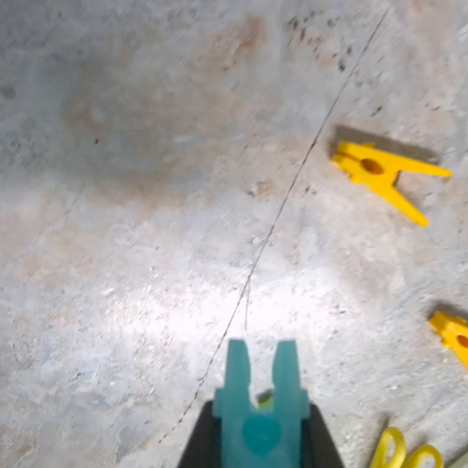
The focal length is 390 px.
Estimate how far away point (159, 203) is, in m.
0.174
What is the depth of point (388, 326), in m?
0.206
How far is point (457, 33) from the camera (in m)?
0.183
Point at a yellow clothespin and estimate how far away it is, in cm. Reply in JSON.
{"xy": [371, 165], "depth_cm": 18.0}
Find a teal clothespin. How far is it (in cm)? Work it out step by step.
Position in the image: (259, 439)
Opposite edges: (221, 436), (300, 436)
Apparent size = 300 - 221 = 79 px
Physical size ≈ 1.7 cm
Depth = focal length · physical size / apparent size = 390 · 1.7 / 79 = 8.4 cm
